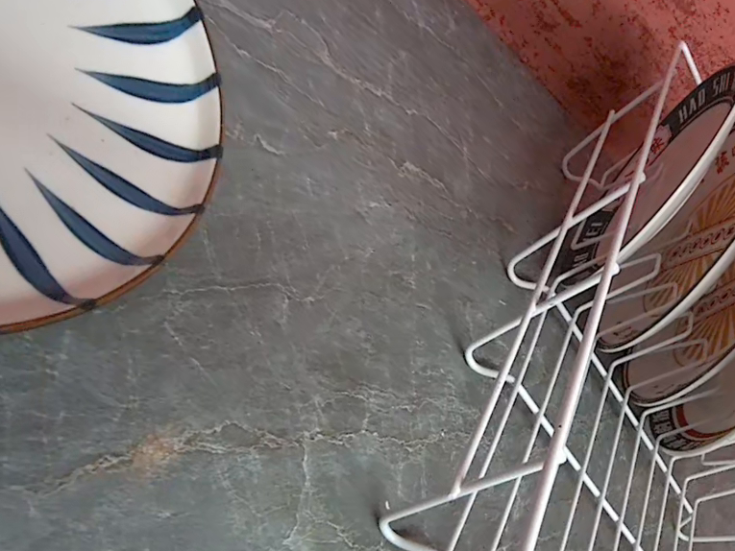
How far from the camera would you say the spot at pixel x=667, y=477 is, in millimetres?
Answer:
457
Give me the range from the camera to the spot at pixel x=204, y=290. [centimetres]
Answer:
28.7
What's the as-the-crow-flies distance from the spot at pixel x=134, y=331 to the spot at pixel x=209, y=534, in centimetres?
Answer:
7.5
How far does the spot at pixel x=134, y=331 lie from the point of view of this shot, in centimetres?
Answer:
26.4
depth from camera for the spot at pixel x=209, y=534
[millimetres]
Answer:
255
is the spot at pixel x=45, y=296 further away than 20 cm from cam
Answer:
Yes
